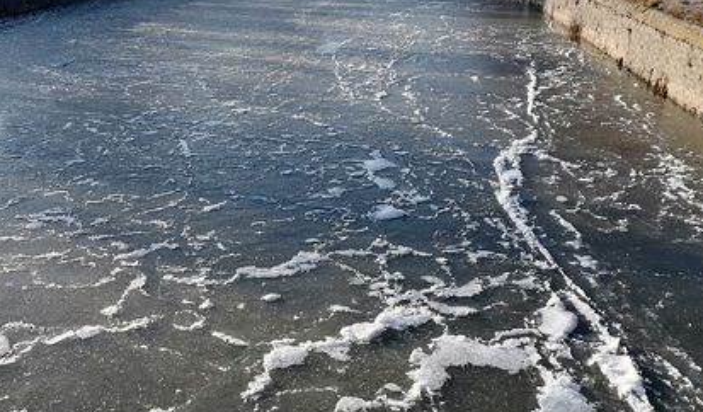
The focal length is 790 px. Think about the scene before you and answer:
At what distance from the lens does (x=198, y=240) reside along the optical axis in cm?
792

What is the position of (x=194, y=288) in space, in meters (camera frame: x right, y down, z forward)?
(-1.40, 0.74, 6.92)

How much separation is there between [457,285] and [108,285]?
316 centimetres

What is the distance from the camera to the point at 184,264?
290 inches

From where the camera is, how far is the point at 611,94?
589 inches

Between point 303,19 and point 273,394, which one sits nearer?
point 273,394

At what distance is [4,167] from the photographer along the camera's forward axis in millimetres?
9907

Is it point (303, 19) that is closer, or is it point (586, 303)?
point (586, 303)

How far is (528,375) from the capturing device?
586 cm

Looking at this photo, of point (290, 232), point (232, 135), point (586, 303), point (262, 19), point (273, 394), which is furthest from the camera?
point (262, 19)

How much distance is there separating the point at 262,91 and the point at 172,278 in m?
7.96

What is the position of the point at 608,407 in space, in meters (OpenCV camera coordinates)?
(1.75, 1.38, 5.52)

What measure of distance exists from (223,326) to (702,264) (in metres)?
4.66

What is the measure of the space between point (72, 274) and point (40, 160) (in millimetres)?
3755

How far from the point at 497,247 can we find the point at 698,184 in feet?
11.6

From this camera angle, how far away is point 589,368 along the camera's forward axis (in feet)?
19.6

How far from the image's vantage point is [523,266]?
7.67 m

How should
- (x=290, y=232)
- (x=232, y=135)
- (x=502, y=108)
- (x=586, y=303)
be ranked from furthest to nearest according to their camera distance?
(x=502, y=108) → (x=232, y=135) → (x=290, y=232) → (x=586, y=303)

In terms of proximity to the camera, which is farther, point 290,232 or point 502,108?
point 502,108

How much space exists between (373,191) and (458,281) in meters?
2.47

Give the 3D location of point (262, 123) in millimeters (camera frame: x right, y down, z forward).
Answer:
(-1396, -1298, 12280)

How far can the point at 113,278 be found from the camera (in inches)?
277

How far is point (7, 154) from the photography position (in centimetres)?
1045
